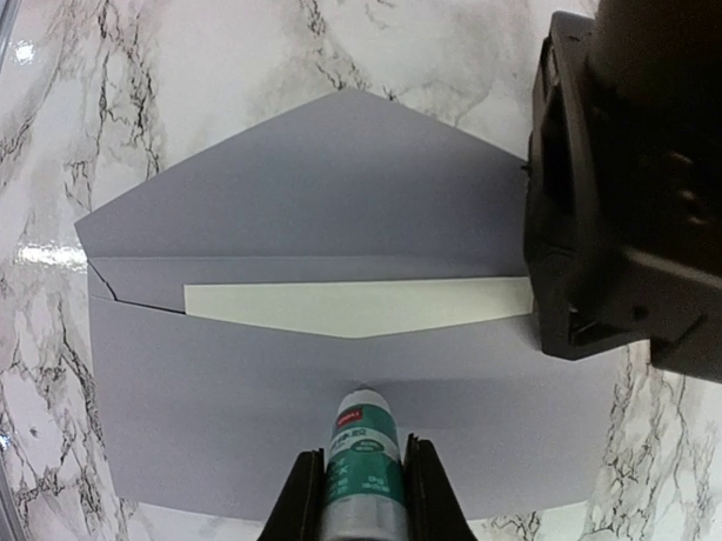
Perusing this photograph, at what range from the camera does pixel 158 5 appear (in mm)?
137

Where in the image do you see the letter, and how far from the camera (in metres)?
(358, 307), 0.143 metres

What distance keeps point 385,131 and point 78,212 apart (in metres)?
0.130

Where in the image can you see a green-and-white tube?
(363, 448)

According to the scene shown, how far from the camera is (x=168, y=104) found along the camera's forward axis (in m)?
0.139

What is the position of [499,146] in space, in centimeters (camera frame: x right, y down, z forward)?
(5.1, -4.6, 14.0)

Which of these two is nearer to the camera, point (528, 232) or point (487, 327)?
point (528, 232)

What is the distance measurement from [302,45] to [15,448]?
0.245m

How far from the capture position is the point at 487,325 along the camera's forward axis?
0.143m

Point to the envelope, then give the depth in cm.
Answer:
(276,431), 14.5 cm

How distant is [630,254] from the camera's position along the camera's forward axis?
0.125 feet

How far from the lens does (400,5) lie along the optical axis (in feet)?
0.451

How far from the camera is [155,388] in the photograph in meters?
0.145

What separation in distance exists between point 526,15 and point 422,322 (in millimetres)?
133

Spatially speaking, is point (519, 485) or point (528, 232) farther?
point (519, 485)

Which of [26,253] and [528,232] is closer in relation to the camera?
[528,232]

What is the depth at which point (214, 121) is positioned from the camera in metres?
0.140

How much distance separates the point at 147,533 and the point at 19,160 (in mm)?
190

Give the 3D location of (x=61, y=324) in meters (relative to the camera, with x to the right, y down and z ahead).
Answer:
(-0.131, 0.024, 0.144)

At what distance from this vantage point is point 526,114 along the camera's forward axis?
5.49 inches
